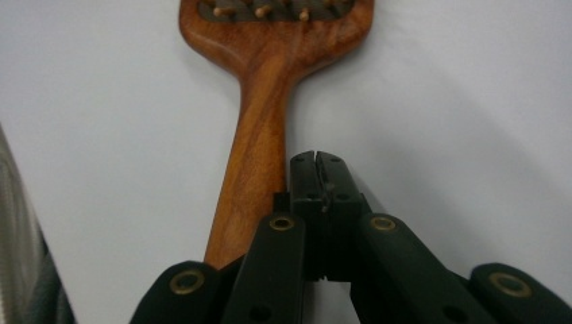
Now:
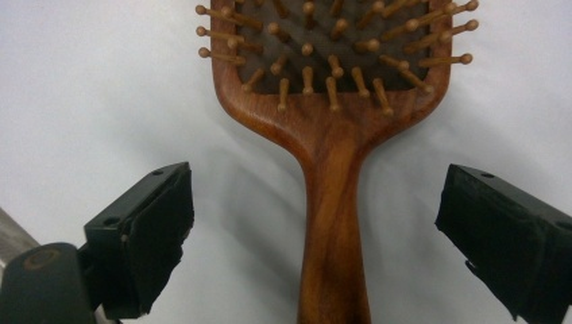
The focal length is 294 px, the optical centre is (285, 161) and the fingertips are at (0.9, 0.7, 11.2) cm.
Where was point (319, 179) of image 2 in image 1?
[249, 85]
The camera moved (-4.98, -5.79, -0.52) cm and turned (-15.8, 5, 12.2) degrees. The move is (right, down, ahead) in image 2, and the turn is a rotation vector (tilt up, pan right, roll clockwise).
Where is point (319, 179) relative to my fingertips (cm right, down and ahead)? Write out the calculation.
In image 1: (249, 85)
Lens distortion: small
Without the rotation = (249, 85) rotated by (15.8, -5, -12.2) degrees = (190, 2)
Disparity in y = 2 - 179 = -177 px
Pixels from centre = 2 - 161 = -159 px
Depth = (focal length * move down - pixels from centre * move ahead) / disparity = (294 * (-5.79) - (-159) * (-0.52)) / (-177) = (-1702.26 - 82.68) / (-177) = -1784.94 / (-177) = 10.1 cm
Right of the camera = (x - centre x) * depth / focal length = (319 - 285) * 10.1 / 294 = 1.2 cm
Down from the camera = (y - centre y) * depth / focal length = (179 - 161) * 10.1 / 294 = 0.6 cm
From the fingertips = (right, down, depth) - fingertips = (1.2, 0.6, 10.1) - (0.9, 0.7, 11.2) = (0.3, -0.1, -1.1) cm
Would closing now pinch that exact spot? yes
